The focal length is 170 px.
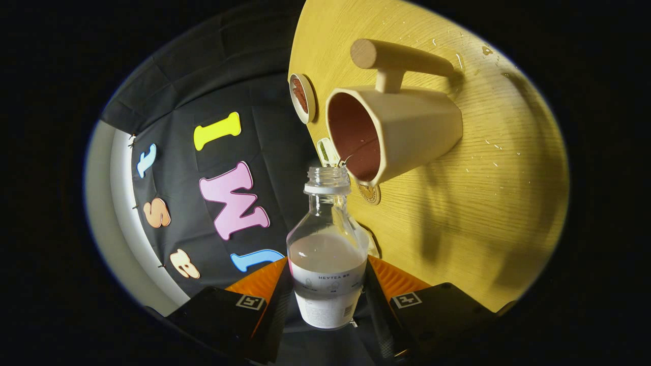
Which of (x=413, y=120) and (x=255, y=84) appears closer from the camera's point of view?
(x=413, y=120)

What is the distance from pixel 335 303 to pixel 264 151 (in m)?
0.732

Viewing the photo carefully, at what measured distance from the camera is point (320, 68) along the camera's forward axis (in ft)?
1.030

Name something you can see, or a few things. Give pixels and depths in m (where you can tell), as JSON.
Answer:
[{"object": "bottle", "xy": [328, 254], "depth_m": 0.099}, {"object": "thick cylindrical handle", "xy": [402, 58]}, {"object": "cup", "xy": [402, 134], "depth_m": 0.081}, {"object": "wooden table", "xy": [488, 213]}, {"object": "small round disc", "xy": [370, 193], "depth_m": 0.354}, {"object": "black booth wall", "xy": [203, 168], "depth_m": 0.639}]

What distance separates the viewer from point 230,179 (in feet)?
2.179

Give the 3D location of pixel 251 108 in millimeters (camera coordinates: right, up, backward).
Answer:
(-404, 479, -690)

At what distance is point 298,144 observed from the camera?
2.382 ft

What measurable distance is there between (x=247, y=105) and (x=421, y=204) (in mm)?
903

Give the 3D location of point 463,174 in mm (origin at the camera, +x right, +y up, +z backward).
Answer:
(128, 17, -122)

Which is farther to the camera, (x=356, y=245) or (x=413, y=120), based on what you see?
(x=356, y=245)

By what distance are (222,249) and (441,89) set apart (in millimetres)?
944

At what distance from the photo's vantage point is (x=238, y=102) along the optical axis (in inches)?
26.60

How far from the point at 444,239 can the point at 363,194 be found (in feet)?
0.761

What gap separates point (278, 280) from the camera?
9.8cm

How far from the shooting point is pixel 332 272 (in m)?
0.094

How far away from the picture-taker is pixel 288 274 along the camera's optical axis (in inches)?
4.40

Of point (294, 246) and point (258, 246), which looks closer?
point (294, 246)

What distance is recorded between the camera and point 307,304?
106mm
